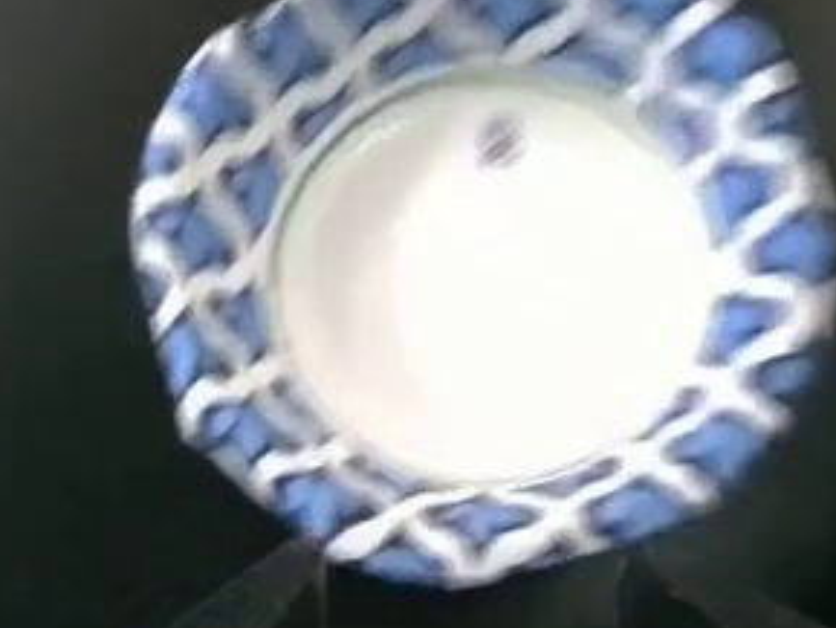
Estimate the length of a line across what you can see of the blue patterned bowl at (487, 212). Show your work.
Actual size ≈ 18.1 cm
Edges: (151, 330), (812, 148)
Apparent size = √((812 − 151)² + (330 − 148)²) = 686 px
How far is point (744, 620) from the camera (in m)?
0.082
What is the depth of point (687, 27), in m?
0.254
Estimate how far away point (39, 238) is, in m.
0.296
